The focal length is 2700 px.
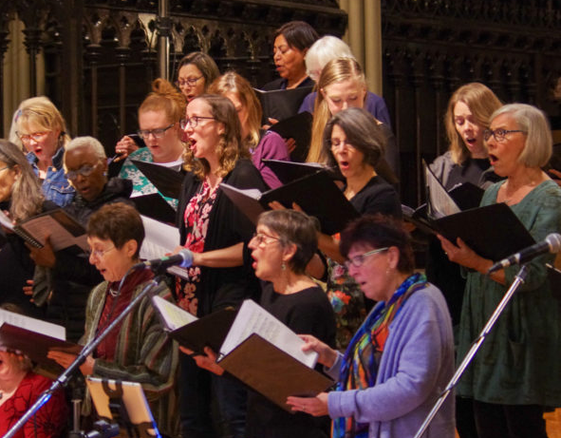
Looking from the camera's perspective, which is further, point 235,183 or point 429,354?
point 235,183

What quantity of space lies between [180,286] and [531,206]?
4.59 ft

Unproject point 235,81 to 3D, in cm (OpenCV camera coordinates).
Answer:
(-17, -51, 1009)

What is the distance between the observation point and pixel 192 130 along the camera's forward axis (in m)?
8.88

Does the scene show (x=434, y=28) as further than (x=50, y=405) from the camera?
Yes

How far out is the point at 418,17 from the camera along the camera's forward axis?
16.7 metres

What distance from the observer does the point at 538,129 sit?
27.3 feet

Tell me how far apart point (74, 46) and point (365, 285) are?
558 cm

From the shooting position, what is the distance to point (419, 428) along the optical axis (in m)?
7.09

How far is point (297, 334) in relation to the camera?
731 centimetres

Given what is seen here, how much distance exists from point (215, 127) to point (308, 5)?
6.90 metres

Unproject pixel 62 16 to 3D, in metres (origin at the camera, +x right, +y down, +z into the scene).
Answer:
(-1.03, -0.95, 12.70)

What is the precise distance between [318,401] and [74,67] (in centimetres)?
571

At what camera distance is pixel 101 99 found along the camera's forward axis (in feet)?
50.9

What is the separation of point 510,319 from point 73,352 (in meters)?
1.38

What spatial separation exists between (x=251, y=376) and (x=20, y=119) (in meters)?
3.96

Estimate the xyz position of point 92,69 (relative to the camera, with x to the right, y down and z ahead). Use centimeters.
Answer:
(-94, -75, 1354)

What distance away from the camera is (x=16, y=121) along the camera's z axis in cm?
1086

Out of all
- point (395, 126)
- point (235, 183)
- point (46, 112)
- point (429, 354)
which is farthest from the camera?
point (395, 126)

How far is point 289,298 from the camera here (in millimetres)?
7761

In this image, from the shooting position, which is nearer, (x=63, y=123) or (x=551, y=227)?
(x=551, y=227)

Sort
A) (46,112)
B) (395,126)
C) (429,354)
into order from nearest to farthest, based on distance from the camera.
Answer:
(429,354) < (46,112) < (395,126)

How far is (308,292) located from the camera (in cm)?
776
